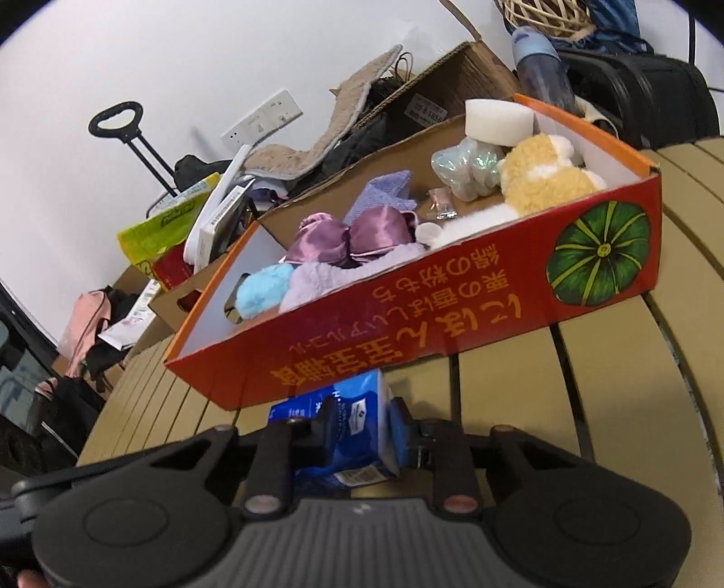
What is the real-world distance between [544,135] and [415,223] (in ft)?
0.360

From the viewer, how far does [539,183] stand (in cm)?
14.7

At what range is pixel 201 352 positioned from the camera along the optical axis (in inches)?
7.80

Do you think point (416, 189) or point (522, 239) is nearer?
point (522, 239)

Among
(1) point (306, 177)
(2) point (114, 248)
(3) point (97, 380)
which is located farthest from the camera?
(2) point (114, 248)

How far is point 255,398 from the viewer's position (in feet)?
0.770

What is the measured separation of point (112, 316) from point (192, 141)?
872 millimetres

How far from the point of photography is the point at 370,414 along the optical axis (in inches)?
5.05

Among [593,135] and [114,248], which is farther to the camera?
[114,248]

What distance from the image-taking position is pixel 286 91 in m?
0.701

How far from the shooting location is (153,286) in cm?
90.4

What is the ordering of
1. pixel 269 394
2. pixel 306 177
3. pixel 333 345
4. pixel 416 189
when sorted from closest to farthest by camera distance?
pixel 333 345 < pixel 269 394 < pixel 416 189 < pixel 306 177

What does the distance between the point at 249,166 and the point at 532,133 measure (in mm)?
402

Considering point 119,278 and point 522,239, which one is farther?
point 119,278

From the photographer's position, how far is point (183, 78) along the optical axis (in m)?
0.669

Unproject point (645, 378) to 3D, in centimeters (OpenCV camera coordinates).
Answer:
(12.4, 2.3, 10.9)

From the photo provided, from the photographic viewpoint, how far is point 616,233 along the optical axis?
11.0 cm

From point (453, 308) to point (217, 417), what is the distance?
0.221 m

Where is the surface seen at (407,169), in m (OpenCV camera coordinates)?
(0.044, -0.158, 0.310)

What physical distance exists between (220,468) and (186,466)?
0.042ft

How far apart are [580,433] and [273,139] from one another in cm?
95.7

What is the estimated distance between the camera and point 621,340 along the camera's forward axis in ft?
0.417

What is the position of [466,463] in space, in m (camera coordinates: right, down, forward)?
(0.024, 0.032, 0.072)
